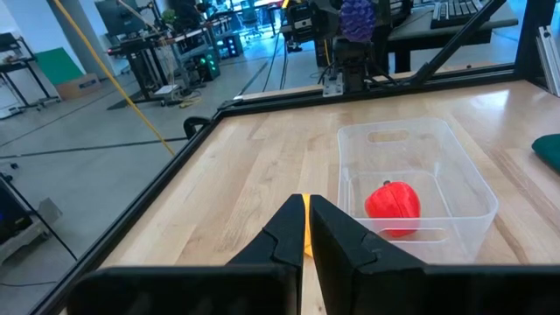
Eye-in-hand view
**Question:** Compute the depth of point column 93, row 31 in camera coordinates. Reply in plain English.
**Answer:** The distance between the lens and point column 93, row 31 is 194.5 in.

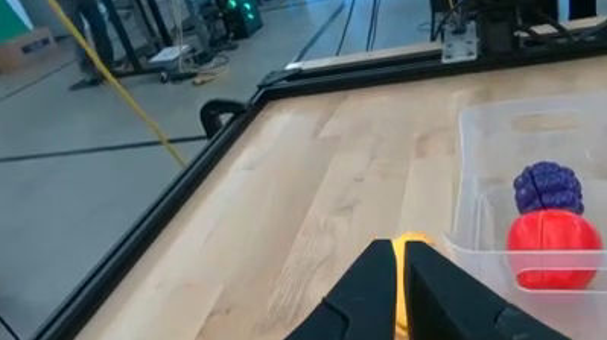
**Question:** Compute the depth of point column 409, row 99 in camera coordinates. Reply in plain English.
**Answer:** The distance between the lens and point column 409, row 99 is 26.2 in.

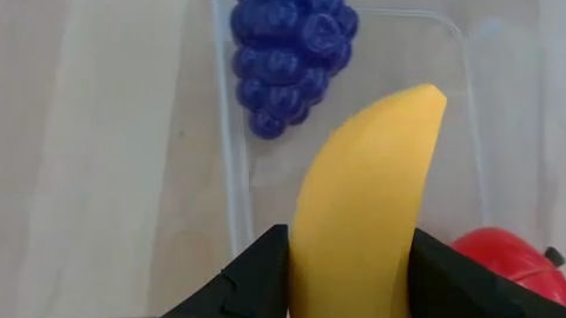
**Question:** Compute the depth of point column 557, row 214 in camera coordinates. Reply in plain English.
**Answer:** The distance between the lens and point column 557, row 214 is 7.5 in.

